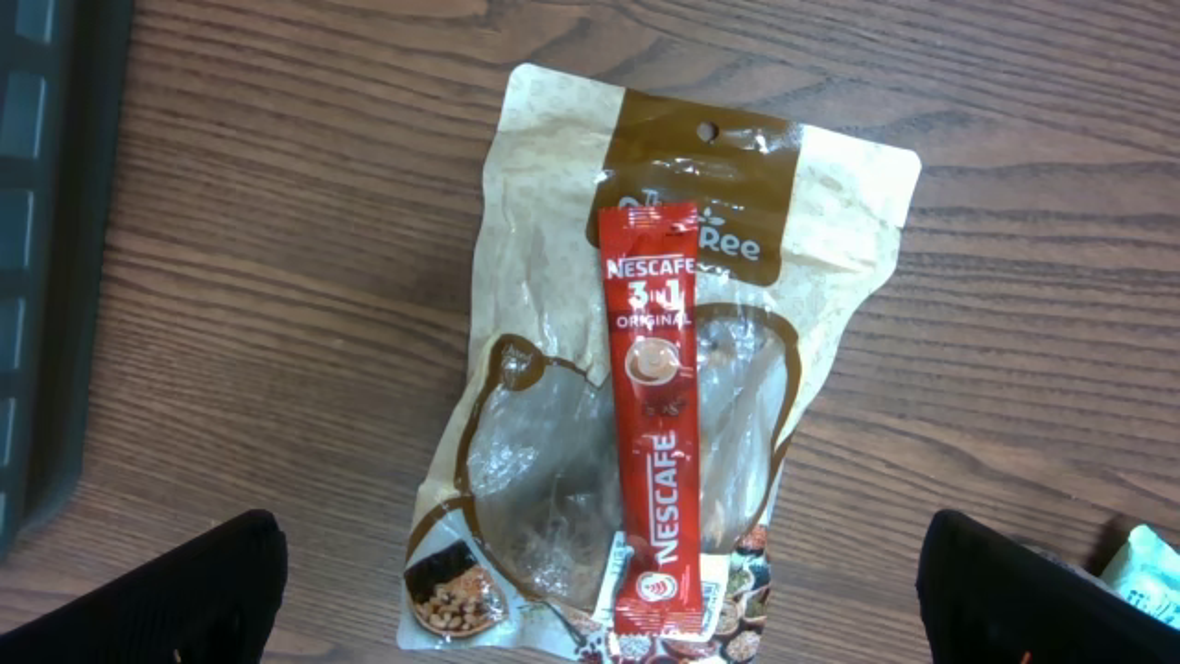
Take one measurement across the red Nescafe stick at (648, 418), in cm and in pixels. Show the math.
Real size: about 2.7 cm
Edges: (616, 419), (695, 418)
Size in the image = sqrt((695 - 616)^2 + (419 - 418)^2) = 79 px
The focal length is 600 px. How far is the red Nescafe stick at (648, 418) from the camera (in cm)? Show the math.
Distance = focal length * real size / size in the image = 600 * 2.7 / 79 = 20.5 cm
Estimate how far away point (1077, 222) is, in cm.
22.7
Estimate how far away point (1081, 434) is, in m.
0.239
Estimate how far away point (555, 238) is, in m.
0.212
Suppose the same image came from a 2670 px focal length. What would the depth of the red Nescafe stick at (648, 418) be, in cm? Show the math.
Distance = focal length * real size / size in the image = 2670 * 2.7 / 79 = 91.3 cm
